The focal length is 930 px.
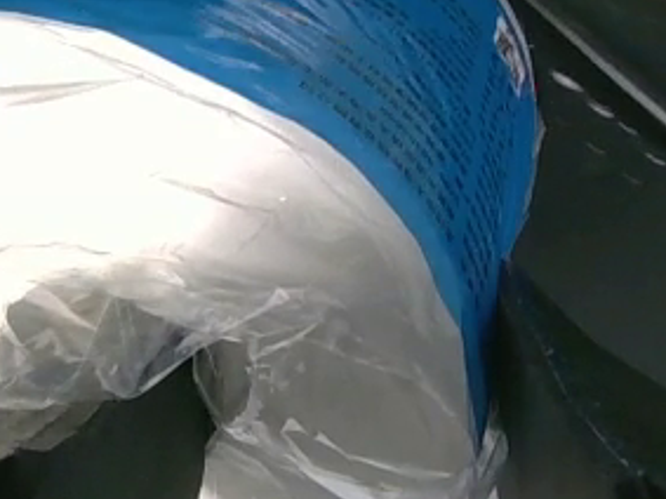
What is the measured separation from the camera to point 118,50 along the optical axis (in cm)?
10.3

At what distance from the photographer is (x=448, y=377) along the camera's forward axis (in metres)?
0.12

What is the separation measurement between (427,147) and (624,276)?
5.11 inches

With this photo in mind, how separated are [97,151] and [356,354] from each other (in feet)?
0.13

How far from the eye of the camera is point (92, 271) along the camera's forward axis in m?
0.11

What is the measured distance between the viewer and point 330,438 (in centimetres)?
12.1

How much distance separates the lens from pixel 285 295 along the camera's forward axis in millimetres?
113

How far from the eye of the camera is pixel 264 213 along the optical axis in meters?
0.11

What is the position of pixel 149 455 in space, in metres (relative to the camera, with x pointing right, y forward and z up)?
(-0.021, 0.108, -0.023)

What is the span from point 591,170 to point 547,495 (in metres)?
0.14

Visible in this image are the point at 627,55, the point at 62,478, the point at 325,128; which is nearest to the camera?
the point at 62,478

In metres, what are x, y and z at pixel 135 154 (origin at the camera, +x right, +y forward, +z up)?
(-0.023, 0.108, 0.011)

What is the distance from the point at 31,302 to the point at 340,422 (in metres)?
0.04

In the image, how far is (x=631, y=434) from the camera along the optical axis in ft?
0.26

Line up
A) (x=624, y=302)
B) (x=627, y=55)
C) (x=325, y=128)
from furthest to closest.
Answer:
(x=624, y=302) > (x=627, y=55) > (x=325, y=128)

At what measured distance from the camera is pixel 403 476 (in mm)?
122

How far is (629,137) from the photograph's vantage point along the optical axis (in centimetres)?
21.0

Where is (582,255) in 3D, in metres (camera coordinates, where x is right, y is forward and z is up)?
(0.063, 0.232, -0.001)

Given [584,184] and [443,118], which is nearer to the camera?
[443,118]

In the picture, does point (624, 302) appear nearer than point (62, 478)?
No

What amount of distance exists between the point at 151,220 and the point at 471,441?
49mm
